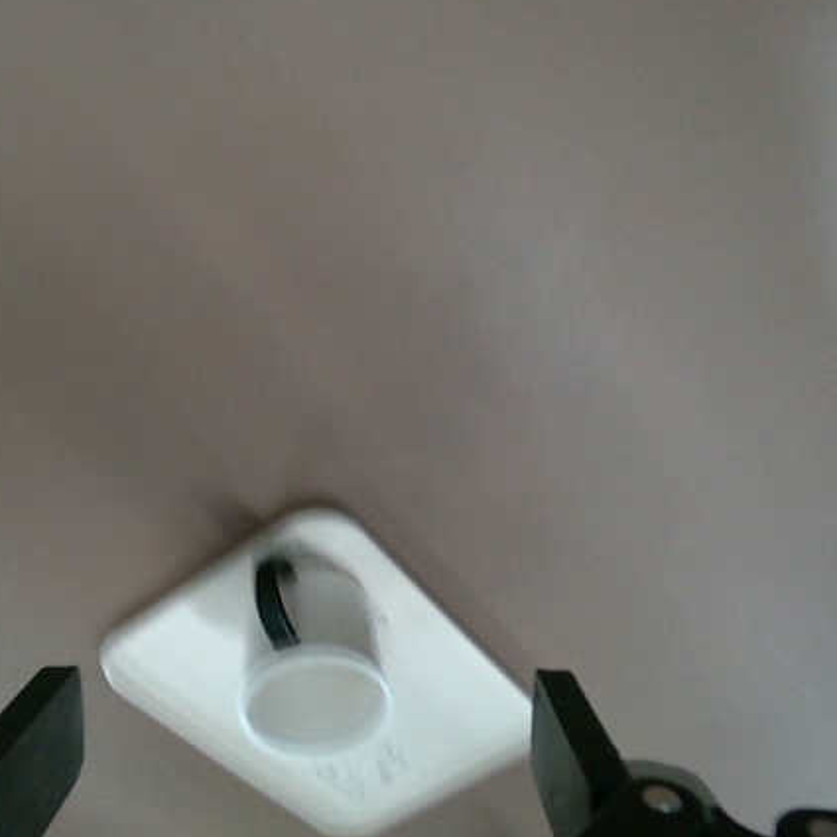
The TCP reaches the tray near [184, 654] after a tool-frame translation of 11.4 centimetres to the left, 13.9 centimetres down and 37.4 centimetres forward.
